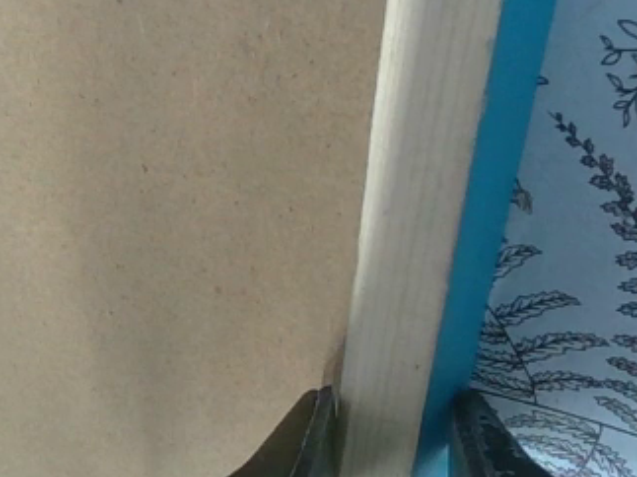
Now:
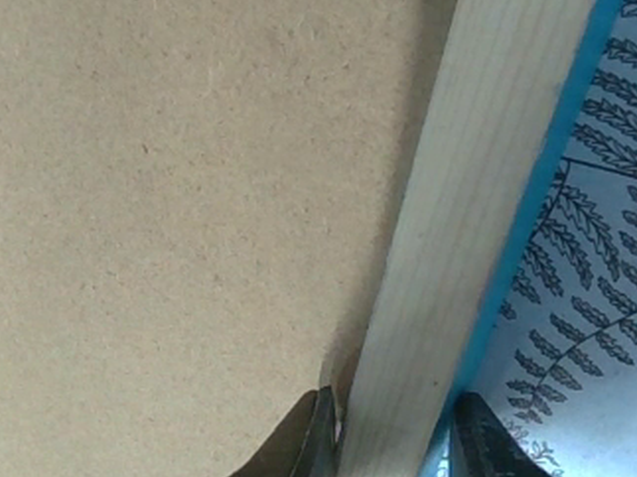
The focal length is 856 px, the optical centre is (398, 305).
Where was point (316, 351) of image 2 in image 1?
moved
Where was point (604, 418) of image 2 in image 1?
out of view
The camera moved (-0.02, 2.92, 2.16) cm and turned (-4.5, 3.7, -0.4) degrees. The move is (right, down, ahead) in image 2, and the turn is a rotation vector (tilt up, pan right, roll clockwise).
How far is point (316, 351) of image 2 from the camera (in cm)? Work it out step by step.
Match in image 1: it moved, so can't triangulate
Estimated depth ≈ 14.8 cm
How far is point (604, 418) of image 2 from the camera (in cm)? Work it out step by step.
Match in image 1: out of view, so can't triangulate
Estimated depth ≈ 14.2 cm
